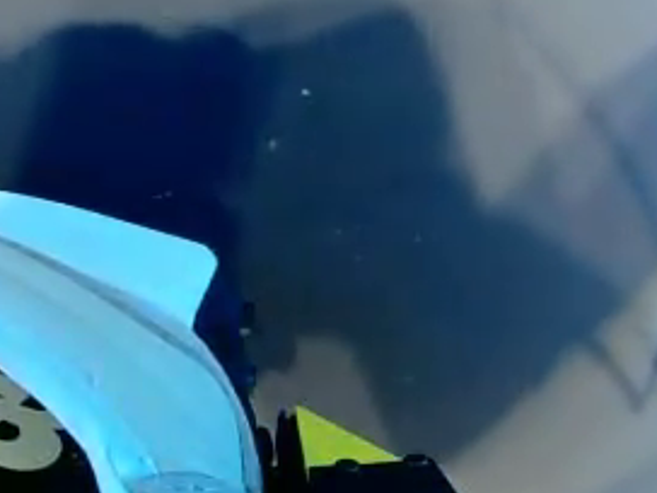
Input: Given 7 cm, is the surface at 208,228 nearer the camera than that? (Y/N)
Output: N
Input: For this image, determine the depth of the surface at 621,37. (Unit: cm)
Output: Close to 19.4 cm.
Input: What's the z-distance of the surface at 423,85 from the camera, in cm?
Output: The camera is 16.7 cm from the surface at 423,85.
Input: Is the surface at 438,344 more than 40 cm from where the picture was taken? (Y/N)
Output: N
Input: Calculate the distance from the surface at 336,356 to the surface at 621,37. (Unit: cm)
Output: roughly 18.9 cm
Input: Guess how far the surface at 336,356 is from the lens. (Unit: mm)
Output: Maybe 174 mm.
